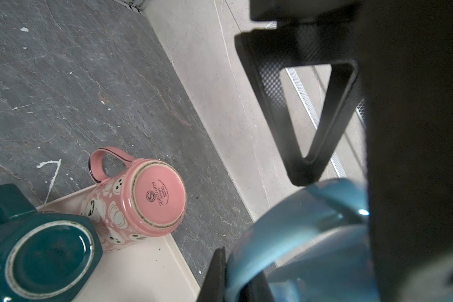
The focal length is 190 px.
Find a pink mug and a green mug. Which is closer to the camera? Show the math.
Pink mug: at (134, 206), depth ≈ 18.6 cm
Green mug: at (42, 249), depth ≈ 13.0 cm
Depths: 13.0 < 18.6
Answer: green mug
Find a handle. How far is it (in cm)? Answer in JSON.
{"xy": [99, 176], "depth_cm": 26.0}
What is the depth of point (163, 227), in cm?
20.4
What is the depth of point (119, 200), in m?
0.185
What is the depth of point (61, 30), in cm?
32.6
